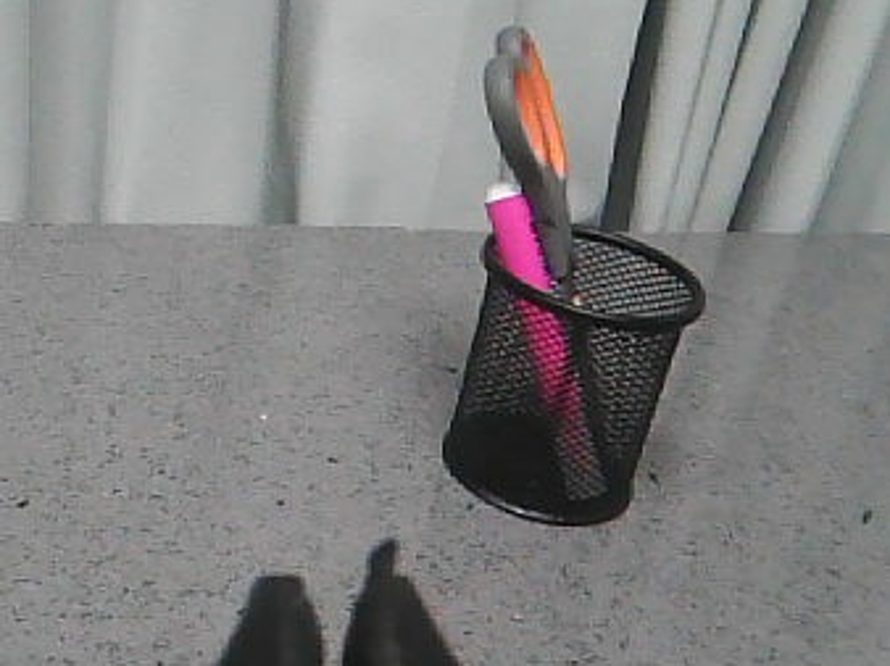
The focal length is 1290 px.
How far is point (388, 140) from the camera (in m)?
0.743
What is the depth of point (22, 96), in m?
0.659
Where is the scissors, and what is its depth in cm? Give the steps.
Pixel: (514, 77)
Edges: (497, 34), (570, 254)
Size in the image = √((570 - 497)² + (254 - 34)²) = 232 px
Actual size ≈ 9.2 cm
Depth = focal length × actual size / size in the image = 1290 × 9.2 / 232 = 51.2 cm
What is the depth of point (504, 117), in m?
0.499
